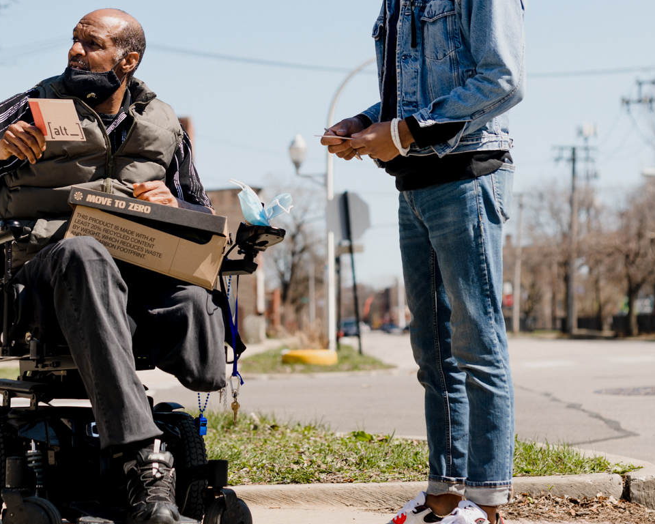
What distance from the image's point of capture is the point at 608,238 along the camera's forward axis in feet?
228

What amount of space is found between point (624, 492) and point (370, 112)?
6.78ft

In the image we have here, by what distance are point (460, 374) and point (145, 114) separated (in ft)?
4.76

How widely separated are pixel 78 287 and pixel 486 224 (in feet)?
4.34

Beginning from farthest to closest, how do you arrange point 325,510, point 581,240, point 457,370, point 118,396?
1. point 581,240
2. point 325,510
3. point 457,370
4. point 118,396

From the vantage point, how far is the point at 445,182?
3558 millimetres

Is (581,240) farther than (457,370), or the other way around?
(581,240)

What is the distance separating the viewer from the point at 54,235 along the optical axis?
3.55 m

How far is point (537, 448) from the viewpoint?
5466 mm

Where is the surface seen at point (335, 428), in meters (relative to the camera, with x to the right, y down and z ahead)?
(0.06, 1.27, 8.35)

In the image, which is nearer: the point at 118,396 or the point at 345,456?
the point at 118,396

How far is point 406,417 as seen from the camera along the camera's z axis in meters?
9.32

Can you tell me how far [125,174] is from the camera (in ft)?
12.5

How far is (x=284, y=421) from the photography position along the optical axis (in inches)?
306

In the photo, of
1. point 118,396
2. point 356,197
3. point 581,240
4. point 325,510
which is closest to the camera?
point 118,396

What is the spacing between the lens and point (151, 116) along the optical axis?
3.88m

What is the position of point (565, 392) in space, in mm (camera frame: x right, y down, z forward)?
(2601, 1421, 12070)

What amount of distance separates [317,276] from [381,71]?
71.5 m

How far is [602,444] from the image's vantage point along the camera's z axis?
7370 mm

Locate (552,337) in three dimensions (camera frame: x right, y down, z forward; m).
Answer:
(11.27, 3.75, 55.24)

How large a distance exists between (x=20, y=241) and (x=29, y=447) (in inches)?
26.1

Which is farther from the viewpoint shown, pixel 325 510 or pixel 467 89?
pixel 325 510

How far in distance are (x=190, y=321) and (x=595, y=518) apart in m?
2.00
